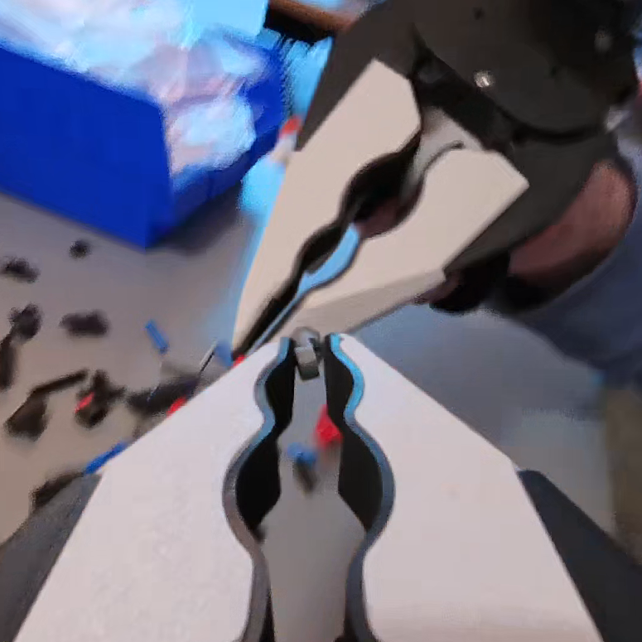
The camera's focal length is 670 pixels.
### pixel [431, 501] further from lens than pixel [372, 359]
A) Yes
B) No
B) No

### pixel [129, 188] further from lens than pixel [342, 132]
A) Yes
B) No
A) Yes

### pixel [24, 115] further from lens than pixel [233, 549]
A) No
B) Yes
B) Yes

### the depth at pixel [151, 490]?
A) 28.4 inches
B) 7.0 inches
C) 14.1 inches
D) 3.5 inches
D) 3.5 inches

